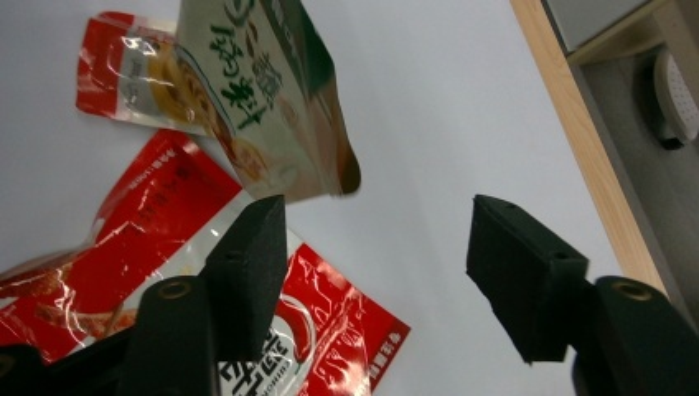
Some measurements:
| distance from camera to the pouch at 264,99 | 14.8 centimeters |
| closer one (the surface at 201,75, the surface at 178,320) | The surface at 178,320 |
| the pouch at 264,99–the surface at 338,205 distance | 14.6 centimeters |
| shallower of the surface at 192,372 and the surface at 538,50 | The surface at 192,372 |
| depth reading for the surface at 534,367 | 31.2 centimeters |
| depth to the surface at 22,27 | 23.4 centimeters |
